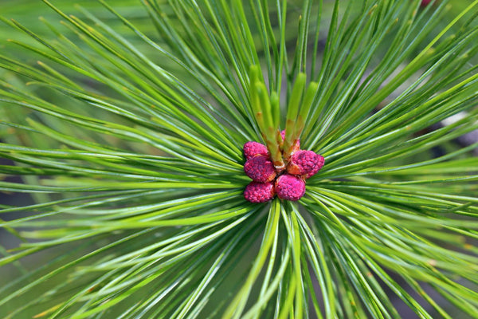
**The magenta cone cluster — depth (centimeters)? A rough figure will do. Leave out the unit.**
21

**Would a ruler show the magenta cone cluster as wider than 1 cm?**
yes

**Give your best guess for how wide the pink pollen cone at (305, 163) is. [centimeters] A rough figure will do. Leave out the unit.**
1

